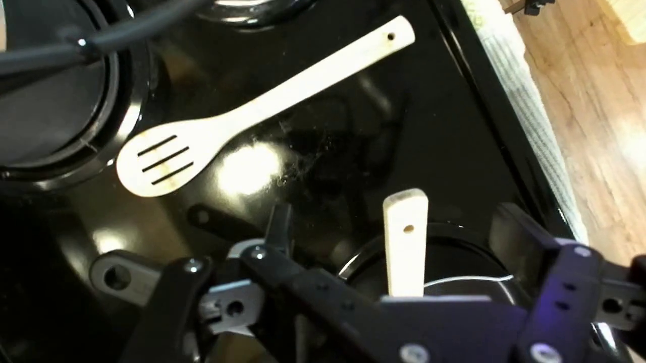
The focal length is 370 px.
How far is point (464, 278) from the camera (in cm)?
36.3
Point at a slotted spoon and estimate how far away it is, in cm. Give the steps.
Position in the image: (224, 126)
Endpoints: (120, 178), (373, 64)
Apparent span = sqrt((373 - 120)**2 + (178 - 64)**2) = 277 px
Real span ~ 25.7 cm
Depth = focal length * real span / apparent span = 370 * 25.7 / 277 = 34.3 cm
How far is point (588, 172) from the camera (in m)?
1.33
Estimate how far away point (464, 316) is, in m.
0.09
